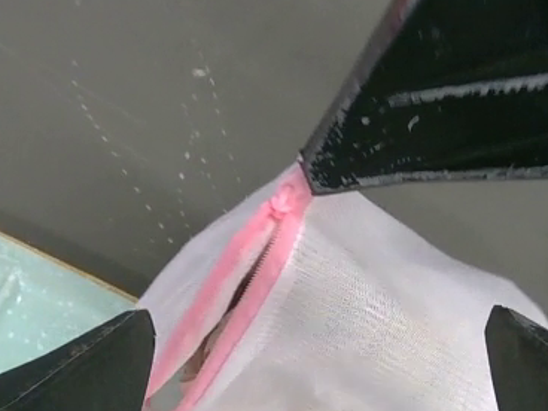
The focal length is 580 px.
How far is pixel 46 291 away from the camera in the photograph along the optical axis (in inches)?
13.97

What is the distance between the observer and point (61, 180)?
0.396 meters

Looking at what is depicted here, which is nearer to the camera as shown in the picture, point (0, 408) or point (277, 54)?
point (0, 408)

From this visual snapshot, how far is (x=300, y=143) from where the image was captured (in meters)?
0.418

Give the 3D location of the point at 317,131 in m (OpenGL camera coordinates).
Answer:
(0.012, 0.020, -0.164)

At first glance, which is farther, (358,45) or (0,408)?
(358,45)

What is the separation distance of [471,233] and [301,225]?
0.263 m

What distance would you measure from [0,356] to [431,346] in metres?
0.266

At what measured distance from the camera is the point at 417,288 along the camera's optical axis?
19.5cm

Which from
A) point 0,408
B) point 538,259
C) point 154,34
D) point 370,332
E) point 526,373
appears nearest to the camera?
point 0,408

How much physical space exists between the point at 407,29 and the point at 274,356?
112 millimetres

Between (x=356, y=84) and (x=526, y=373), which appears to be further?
(x=356, y=84)

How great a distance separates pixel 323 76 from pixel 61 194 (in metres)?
0.203

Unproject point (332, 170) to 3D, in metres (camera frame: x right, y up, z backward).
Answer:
(0.017, 0.010, -0.164)

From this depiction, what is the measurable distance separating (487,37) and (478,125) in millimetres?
22

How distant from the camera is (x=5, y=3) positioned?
441 millimetres

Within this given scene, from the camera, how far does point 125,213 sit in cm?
39.1

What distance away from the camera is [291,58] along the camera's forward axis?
44.2cm

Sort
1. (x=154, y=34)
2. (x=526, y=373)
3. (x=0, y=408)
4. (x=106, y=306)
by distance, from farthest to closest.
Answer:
(x=154, y=34)
(x=106, y=306)
(x=526, y=373)
(x=0, y=408)

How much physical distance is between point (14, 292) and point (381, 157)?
0.278 m

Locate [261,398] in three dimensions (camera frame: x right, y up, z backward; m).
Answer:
(-0.004, -0.069, -0.205)

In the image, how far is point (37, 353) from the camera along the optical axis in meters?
0.347

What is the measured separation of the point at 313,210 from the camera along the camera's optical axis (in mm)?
179
